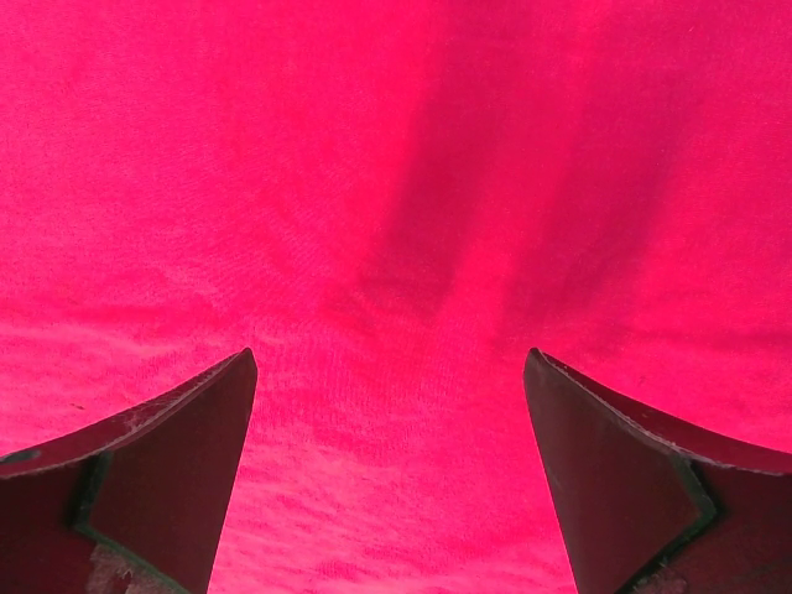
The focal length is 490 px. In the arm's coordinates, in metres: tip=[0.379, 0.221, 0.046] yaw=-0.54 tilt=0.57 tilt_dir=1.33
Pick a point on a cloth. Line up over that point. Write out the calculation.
Cloth: at (391, 197)
Spot straight below the gripper: (403, 329)
Offset right in the image ~ -0.003 m
Offset up in the image ~ 0.048 m
Image right, in the arm's axes = (cos(yaw), sin(yaw)) = (cos(-0.54), sin(-0.54)) = (0.858, -0.514)
Image up, in the arm's axes = (-sin(yaw), cos(yaw)) = (0.514, 0.858)
Move = offset right * image right + offset up * image up = -0.003 * (0.858, -0.514) + 0.048 * (0.514, 0.858) = (0.022, 0.043) m
Target = tip + move = (0.379, 0.221) + (0.022, 0.043) = (0.401, 0.264) m
Length of the move = sqrt(0.022**2 + 0.043**2) = 0.048 m
Lined up before moving (within 0.02 m)? 0.048 >= 0.02, so no
